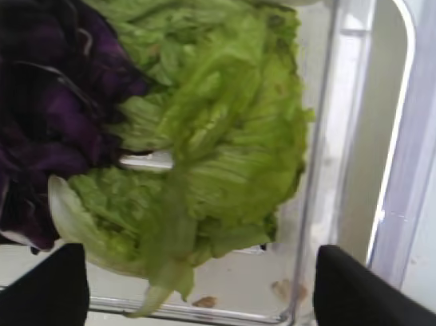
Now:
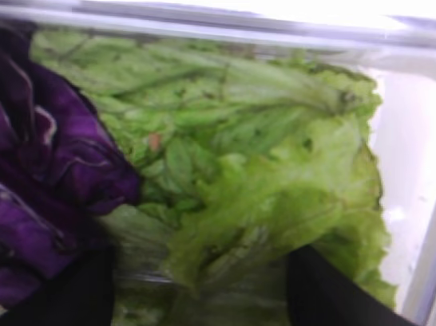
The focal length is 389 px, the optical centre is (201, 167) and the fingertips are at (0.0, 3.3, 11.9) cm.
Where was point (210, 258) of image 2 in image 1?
[190, 133]
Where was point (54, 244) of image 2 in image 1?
[90, 117]
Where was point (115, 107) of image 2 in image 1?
[128, 28]
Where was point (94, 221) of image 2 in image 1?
[115, 108]
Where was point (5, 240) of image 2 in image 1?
[58, 123]
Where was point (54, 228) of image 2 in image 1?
[91, 100]
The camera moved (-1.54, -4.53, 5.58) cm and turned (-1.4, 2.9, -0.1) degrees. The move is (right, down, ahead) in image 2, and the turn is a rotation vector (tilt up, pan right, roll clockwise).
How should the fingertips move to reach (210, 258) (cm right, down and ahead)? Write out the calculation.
Match in image 1: (190, 133)
Lens distortion: small
With the camera's turn undone = (190, 133) rotated by (1.4, -2.9, 0.1) degrees = (170, 123)
Disparity in y = 123 - 258 = -135 px
Pixels from centre = 123 - 167 = -44 px
Depth = (focal length * move down - pixels from centre * move ahead) / disparity = (389 * (-4.53) - (-44) * 5.58) / (-135) = (-1762.17 - (-245.52)) / (-135) = -1516.65 / (-135) = 11.2 cm
Right of the camera = (x - centre x) * depth / focal length = (210 - 201) * 11.2 / 389 = 0.3 cm
Down from the camera = (y - centre y) * depth / focal length = (258 - 167) * 11.2 / 389 = 2.6 cm
Offset = (right, down, depth) - fingertips = (0.3, 2.6, 11.2) - (0.0, 3.3, 11.9) = (0.3, -0.7, -0.7) cm
Is that point where the fingertips would close? yes
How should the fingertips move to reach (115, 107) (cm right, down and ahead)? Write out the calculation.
Match in image 1: (128, 28)
Lens distortion: small
With the camera's turn undone = (128, 28) rotated by (1.4, -2.9, 0.1) degrees = (107, 15)
Disparity in y = 15 - 107 = -92 px
Pixels from centre = 15 - 167 = -152 px
Depth = (focal length * move down - pixels from centre * move ahead) / disparity = (389 * (-4.53) - (-152) * 5.58) / (-92) = (-1762.17 - (-848.16)) / (-92) = -914.01 / (-92) = 9.9 cm
Right of the camera = (x - centre x) * depth / focal length = (115 - 201) * 9.9 / 389 = -2.2 cm
Down from the camera = (y - centre y) * depth / focal length = (107 - 167) * 9.9 / 389 = -1.5 cm
Offset = (right, down, depth) - fingertips = (-2.2, -1.5, 9.9) - (0.0, 3.3, 11.9) = (-2.2, -4.8, -2.0) cm
Is that point where the fingertips would close? no
